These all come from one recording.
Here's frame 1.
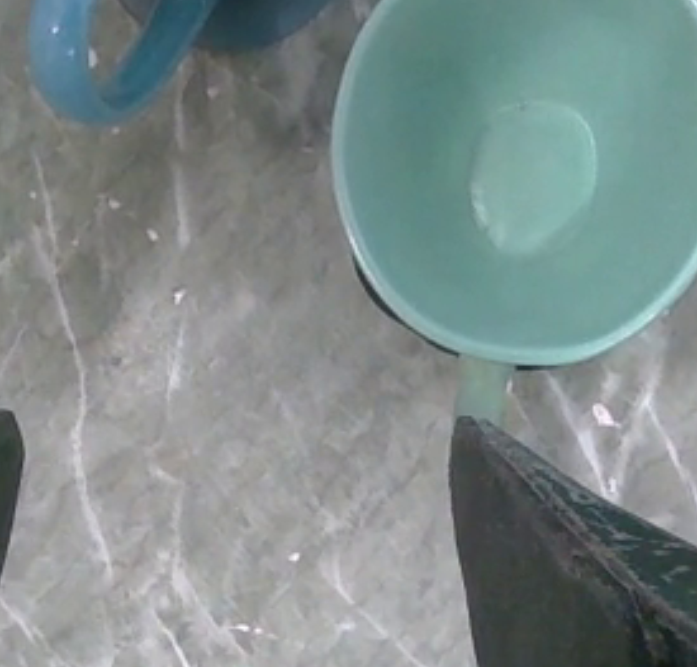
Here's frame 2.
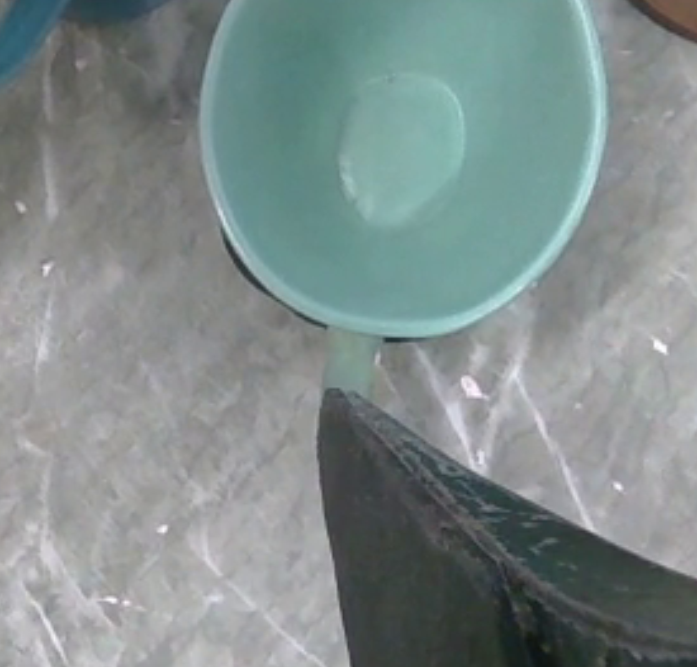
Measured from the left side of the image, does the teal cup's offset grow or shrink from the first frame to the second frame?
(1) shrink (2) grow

1

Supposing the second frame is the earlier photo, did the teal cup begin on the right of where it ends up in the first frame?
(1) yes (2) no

2

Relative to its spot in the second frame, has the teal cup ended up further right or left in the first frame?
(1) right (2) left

1

